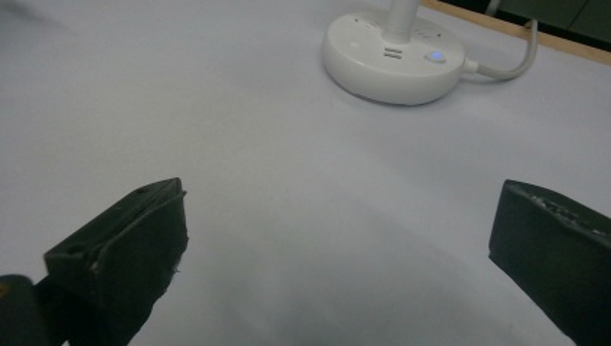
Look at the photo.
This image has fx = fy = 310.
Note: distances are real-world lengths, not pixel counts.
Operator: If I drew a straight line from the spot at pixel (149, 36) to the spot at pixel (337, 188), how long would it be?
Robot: Just about 23.8 centimeters.
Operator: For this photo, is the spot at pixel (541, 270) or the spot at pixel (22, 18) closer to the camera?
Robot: The spot at pixel (541, 270) is closest.
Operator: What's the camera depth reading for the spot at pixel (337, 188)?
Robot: 18.9 centimeters or so.
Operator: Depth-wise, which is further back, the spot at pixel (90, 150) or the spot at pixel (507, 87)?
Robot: I think the spot at pixel (507, 87).
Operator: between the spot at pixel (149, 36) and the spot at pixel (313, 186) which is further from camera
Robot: That would be the spot at pixel (149, 36).
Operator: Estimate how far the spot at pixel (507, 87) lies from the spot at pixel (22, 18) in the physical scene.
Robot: 45.6 centimeters
